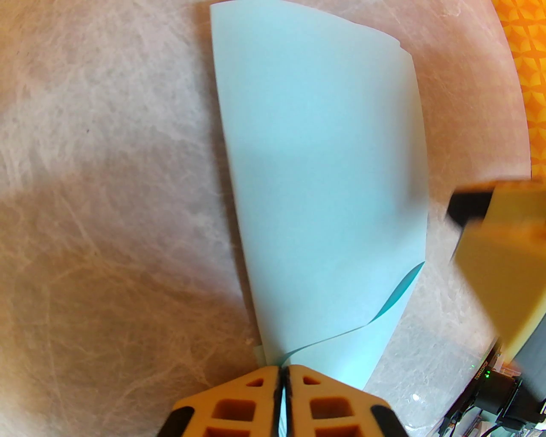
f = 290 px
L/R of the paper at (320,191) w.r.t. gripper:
right
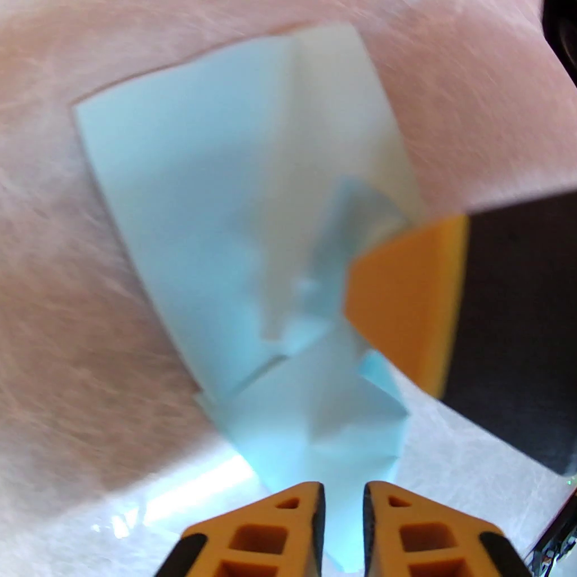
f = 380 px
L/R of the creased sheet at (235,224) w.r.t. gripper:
left
